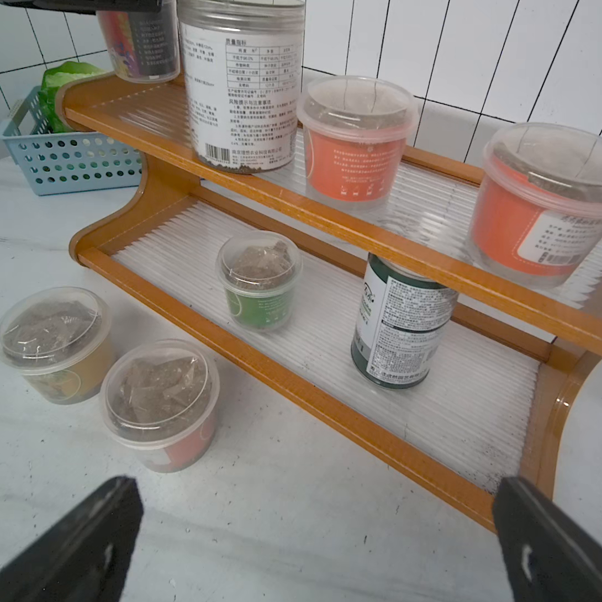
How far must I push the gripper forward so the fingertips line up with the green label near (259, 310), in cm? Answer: About 22.9 centimeters along the axis.
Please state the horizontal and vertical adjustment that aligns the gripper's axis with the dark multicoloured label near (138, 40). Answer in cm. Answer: Move 14.9 centimeters left and 11.9 centimeters up.
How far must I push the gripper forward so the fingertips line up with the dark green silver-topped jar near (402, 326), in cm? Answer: About 17.4 centimeters along the axis.
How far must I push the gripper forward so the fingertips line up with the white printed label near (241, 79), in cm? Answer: About 20.9 centimeters along the axis.
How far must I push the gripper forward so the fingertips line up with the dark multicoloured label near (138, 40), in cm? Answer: About 28.6 centimeters along the axis.
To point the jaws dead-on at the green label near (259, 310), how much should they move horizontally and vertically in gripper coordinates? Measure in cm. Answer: You'd move 5.7 centimeters left and 8.1 centimeters down.
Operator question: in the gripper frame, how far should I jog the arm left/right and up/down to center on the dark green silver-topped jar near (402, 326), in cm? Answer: You'd move 6.0 centimeters right and 6.2 centimeters down.
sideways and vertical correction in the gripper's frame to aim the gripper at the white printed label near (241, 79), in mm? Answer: Shift 53 millimeters left and 92 millimeters up.
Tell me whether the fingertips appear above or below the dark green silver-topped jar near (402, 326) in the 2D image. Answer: The fingertips appear below the dark green silver-topped jar near (402, 326) in the 2D image.
